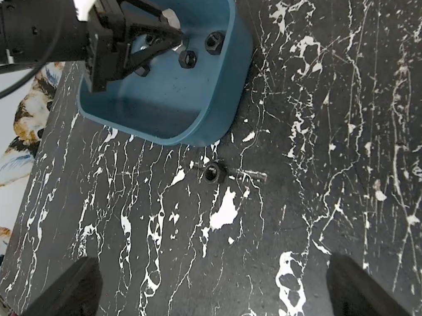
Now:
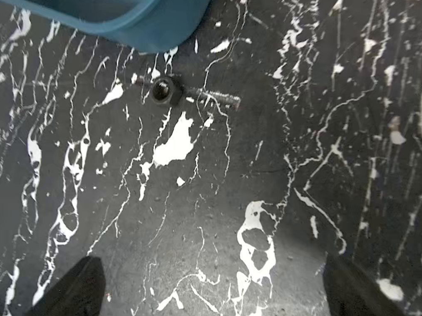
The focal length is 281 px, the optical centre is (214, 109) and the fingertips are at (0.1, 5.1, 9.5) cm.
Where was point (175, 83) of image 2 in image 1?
[220, 166]
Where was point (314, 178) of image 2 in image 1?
[325, 230]
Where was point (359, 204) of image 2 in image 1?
[360, 249]
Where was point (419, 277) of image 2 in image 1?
[411, 305]
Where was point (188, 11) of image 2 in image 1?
[225, 114]
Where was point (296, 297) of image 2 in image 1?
out of view
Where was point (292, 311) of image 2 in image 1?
out of view
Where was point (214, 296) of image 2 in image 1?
out of view
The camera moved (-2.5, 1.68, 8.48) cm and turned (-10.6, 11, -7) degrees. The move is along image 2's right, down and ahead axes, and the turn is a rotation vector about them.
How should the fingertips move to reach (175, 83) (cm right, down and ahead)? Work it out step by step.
Same point in image 1: (220, 166)
Lens distortion: small, but non-square pixels can throw off triangulation
Depth by eye ≈ 20.6 cm
Right of the camera = (x - centre x) × depth / focal length = (175 - 214) × 20.6 / 281 = -2.9 cm
Down from the camera = (y - centre y) × depth / focal length = (83 - 109) × 20.6 / 281 = -1.9 cm
Offset = (right, down, depth) - fingertips = (-2.9, -1.9, 20.6) - (0.1, 5.1, 9.5) = (-3.0, -7.0, 11.1) cm
Between the fingers? no
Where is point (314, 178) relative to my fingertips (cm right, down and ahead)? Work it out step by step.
Same point in image 1: (325, 230)
Lens distortion: small
Without the rotation = (325, 230) rotated by (10.6, -11, 7) degrees = (251, 176)
Parallax in x = 251 - 314 = -63 px
Pixels from centre = 251 - 214 = 37 px
Depth = (focal length × move right - pixels from centre × move ahead) / parallax = (281 × (-2.5) - 37 × 8.48) / (-63) = (-702.5 - 313.76) / (-63) = -1016.26 / (-63) = 16.1 cm
Right of the camera ≈ 5.7 cm
Down from the camera ≈ 3.7 cm
Offset = (right, down, depth) - fingertips = (5.7, 3.7, 16.1) - (0.1, 5.1, 9.5) = (5.6, -1.4, 6.6) cm
Between the fingers? no
